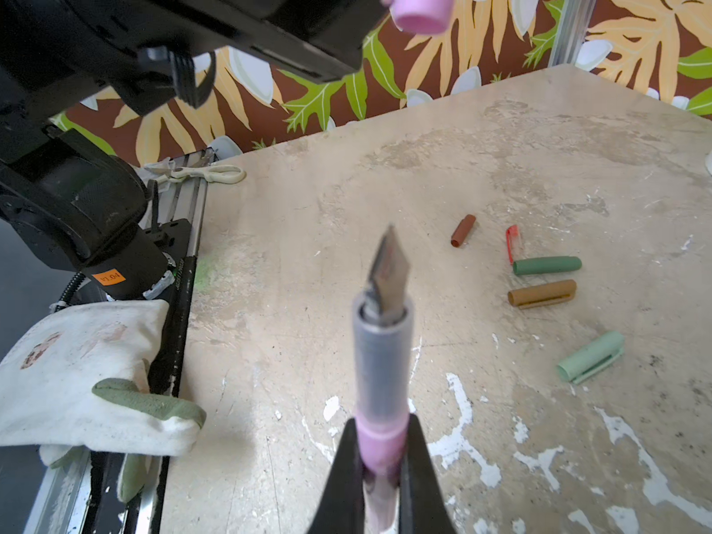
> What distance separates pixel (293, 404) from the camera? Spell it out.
twenty-four centimetres
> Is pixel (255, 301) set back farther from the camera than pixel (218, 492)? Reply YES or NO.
YES
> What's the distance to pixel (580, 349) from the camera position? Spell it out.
twenty-two centimetres
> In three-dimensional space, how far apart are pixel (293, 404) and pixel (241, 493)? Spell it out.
six centimetres
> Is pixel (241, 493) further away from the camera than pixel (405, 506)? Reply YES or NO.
YES
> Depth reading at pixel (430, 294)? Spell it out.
twenty-eight centimetres
